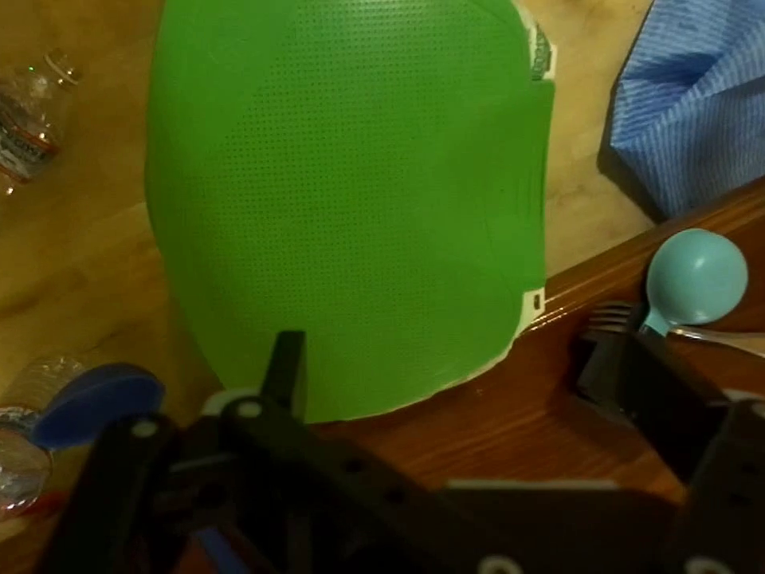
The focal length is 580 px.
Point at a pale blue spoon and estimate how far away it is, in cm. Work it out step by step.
Location: (696, 274)
Edges: (694, 325), (700, 229)
Size in the image = sqrt((700 - 694)^2 + (325 - 229)^2) = 96 px
Physical size: about 6.9 cm
Distance = focal length * physical size / size in the image = 580 * 6.9 / 96 = 41.7 cm
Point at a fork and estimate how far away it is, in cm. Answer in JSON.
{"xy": [752, 343], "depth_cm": 46.6}
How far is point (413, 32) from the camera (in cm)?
28.5
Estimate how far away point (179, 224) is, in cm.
30.7
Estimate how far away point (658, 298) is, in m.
0.430
